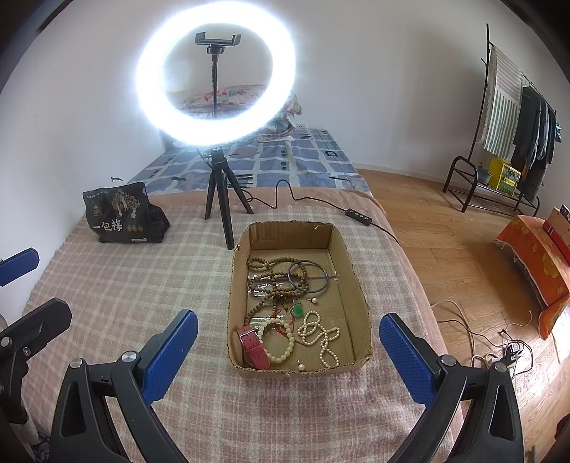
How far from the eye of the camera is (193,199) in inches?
23.25

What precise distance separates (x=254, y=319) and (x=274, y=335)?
0.042m

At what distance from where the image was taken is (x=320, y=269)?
39.4 centimetres

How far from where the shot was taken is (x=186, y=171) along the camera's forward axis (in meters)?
0.781

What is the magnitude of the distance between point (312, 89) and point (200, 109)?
33.36 inches

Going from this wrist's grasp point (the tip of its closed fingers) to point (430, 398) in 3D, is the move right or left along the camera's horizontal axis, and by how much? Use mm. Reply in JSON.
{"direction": "right", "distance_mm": 48}

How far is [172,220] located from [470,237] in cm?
159.9

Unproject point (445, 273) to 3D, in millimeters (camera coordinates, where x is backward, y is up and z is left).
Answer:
(-836, -124, -750)

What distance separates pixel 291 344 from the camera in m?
0.282

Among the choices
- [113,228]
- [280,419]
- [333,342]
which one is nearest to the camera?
[280,419]

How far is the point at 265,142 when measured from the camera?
1087mm

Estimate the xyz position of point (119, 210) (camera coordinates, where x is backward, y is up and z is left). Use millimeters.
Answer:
(-398, 86, 392)

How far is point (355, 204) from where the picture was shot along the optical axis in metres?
0.589

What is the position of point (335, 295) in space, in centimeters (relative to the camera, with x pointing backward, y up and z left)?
(-35.4, -8.0, -8.1)

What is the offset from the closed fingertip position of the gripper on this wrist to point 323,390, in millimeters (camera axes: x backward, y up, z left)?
(-111, -150, -47)

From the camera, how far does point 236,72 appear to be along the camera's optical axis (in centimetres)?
114.2

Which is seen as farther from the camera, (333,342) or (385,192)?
(385,192)

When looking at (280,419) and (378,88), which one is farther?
(378,88)

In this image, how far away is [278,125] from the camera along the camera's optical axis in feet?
3.432

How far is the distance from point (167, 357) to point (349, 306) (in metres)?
0.286

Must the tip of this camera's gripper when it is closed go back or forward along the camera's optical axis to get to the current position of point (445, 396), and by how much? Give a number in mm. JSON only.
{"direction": "back", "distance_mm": 88}

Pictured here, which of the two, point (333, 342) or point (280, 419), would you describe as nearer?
point (280, 419)

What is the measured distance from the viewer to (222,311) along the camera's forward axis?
1.077 ft

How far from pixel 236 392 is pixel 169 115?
439mm

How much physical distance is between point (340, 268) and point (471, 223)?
1538 millimetres

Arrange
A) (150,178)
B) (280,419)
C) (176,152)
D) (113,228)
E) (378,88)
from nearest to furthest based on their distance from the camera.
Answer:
(280,419) → (113,228) → (150,178) → (176,152) → (378,88)

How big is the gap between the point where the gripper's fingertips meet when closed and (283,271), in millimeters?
258
